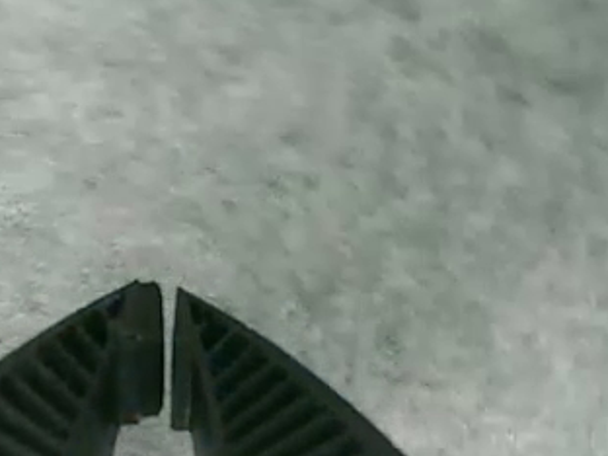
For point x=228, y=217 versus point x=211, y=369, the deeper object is point x=228, y=217.
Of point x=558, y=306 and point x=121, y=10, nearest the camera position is point x=121, y=10.
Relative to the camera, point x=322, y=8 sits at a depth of 0.176 m.
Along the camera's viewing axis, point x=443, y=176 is 0.200 m out.
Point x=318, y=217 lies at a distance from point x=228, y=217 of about 0.021 m.
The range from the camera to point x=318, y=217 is 0.207 m.
